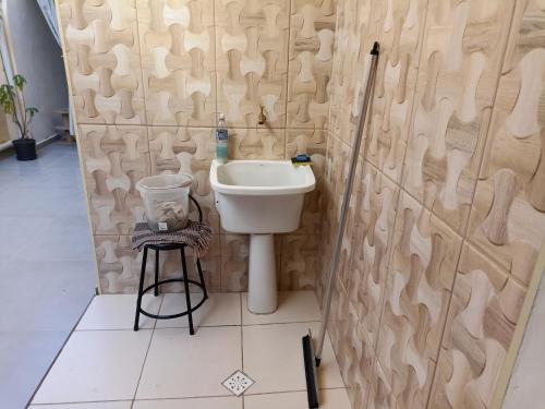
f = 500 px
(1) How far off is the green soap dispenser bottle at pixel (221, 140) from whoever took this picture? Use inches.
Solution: 95.8 in.
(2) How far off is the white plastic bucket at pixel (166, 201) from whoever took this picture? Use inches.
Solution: 92.1 in.
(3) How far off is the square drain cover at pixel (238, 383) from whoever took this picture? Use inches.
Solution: 84.5 in.
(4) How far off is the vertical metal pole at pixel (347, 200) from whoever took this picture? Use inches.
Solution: 76.1 in.
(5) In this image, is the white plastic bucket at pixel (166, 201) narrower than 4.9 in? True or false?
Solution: False.
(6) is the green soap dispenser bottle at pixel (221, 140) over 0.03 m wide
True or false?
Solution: True.
